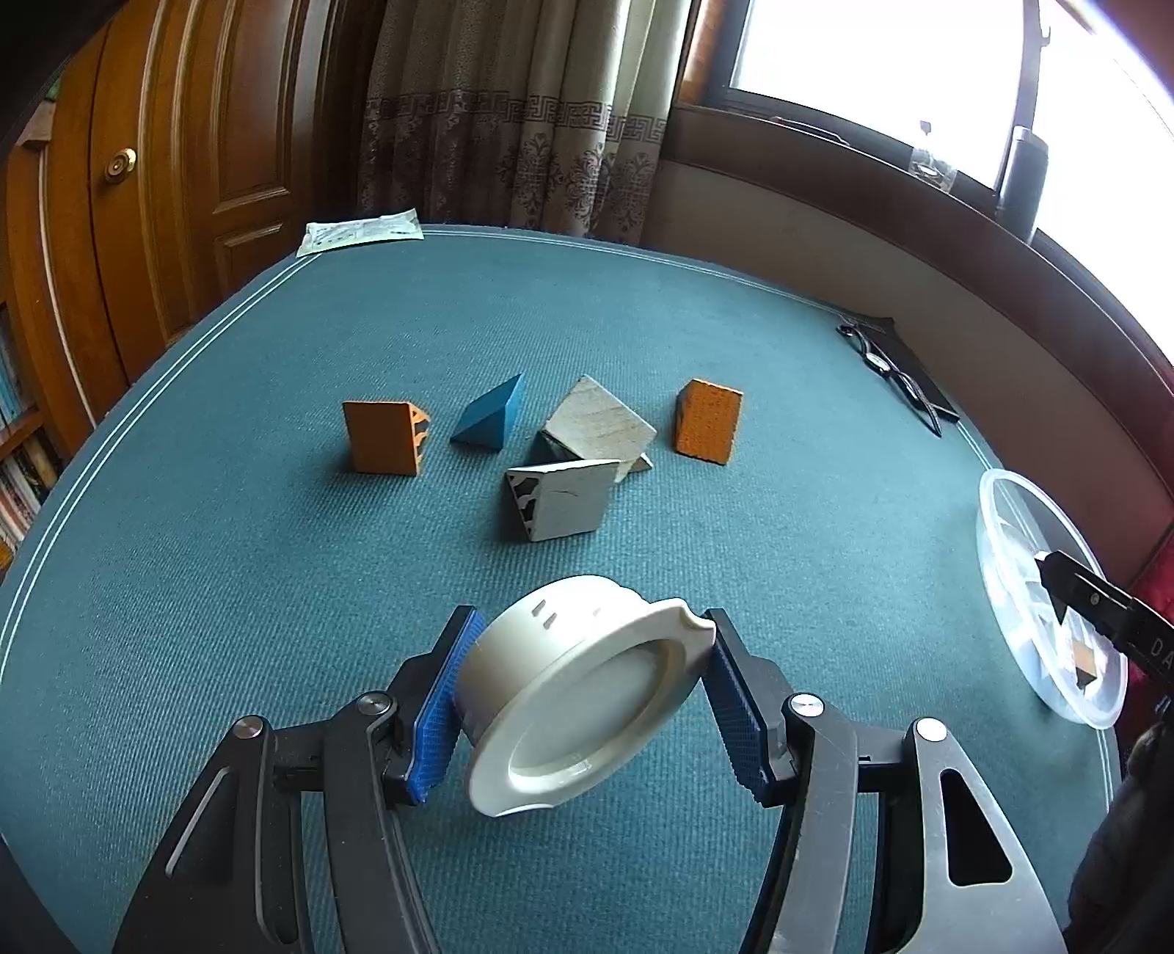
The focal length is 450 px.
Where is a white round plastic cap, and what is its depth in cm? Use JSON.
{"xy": [569, 684], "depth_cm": 7.6}
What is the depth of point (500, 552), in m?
0.172
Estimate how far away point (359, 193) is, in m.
0.670
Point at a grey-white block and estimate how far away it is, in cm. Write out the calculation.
Pixel: (588, 422)
Endpoints: (562, 401), (637, 458)
Size in the image = √((637 − 562)² + (458 − 401)²) = 94 px
Real size ≈ 4.0 cm
Distance = focal length × real size / size in the image = 450 × 4.0 / 94 = 19.1 cm
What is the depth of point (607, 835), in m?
0.108
